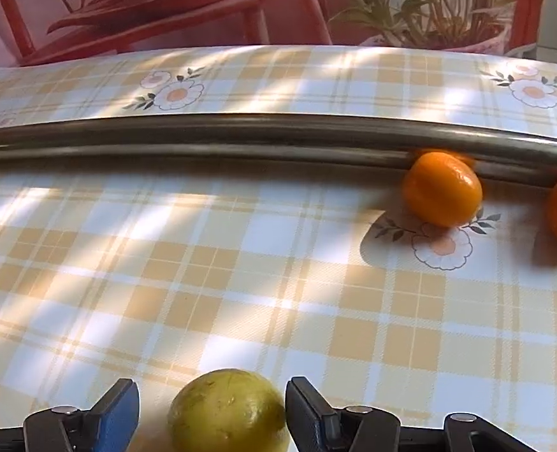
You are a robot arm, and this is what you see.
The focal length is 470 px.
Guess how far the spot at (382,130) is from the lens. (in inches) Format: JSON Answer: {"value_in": 9.8}
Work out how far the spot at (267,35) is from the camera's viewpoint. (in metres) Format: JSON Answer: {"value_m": 0.643}
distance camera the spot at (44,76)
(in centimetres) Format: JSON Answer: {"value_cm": 43.1}
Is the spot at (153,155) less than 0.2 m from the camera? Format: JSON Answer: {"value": false}
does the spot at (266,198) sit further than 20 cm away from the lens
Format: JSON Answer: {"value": true}
